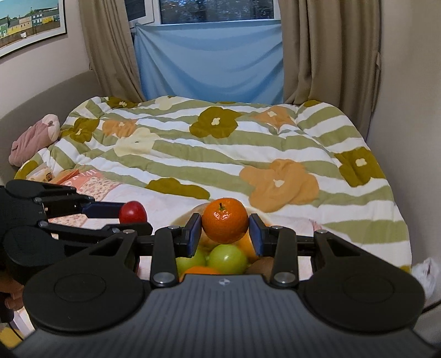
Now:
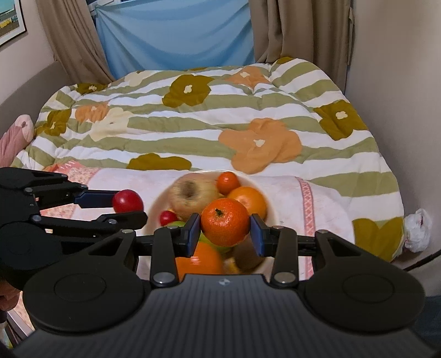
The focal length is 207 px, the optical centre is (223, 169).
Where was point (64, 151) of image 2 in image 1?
[86, 159]
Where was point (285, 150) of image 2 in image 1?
[303, 192]
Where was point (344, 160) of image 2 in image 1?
[358, 207]
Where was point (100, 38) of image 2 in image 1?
[137, 56]
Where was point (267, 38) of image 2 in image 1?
[296, 79]
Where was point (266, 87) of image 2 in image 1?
[291, 129]
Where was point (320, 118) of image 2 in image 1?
[340, 164]
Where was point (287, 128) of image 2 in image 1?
[307, 171]
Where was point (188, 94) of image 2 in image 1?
[215, 126]
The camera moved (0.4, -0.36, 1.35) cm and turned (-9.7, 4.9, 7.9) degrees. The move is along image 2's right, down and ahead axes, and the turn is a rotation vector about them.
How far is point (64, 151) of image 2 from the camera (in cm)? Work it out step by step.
Match in image 1: (86, 159)
Lens distortion: too large to triangulate
Estimated depth ~ 82.9 cm
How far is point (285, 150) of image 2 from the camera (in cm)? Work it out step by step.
Match in image 1: (303, 192)
Lens distortion: too large to triangulate
Estimated depth ~ 64.0 cm
